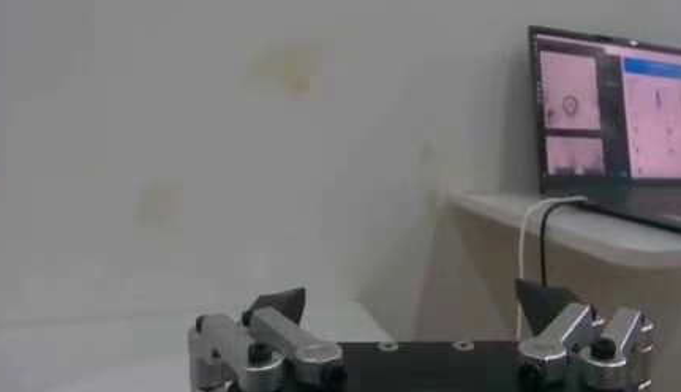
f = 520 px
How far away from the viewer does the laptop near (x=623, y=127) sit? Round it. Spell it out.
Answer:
eighty centimetres
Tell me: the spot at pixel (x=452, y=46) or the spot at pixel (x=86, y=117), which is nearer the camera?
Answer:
the spot at pixel (x=86, y=117)
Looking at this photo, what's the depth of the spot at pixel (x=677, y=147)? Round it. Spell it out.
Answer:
eighty-four centimetres
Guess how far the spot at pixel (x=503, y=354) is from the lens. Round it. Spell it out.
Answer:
sixteen centimetres
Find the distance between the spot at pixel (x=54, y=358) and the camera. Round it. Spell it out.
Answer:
fifty-six centimetres
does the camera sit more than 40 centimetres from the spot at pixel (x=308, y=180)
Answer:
yes
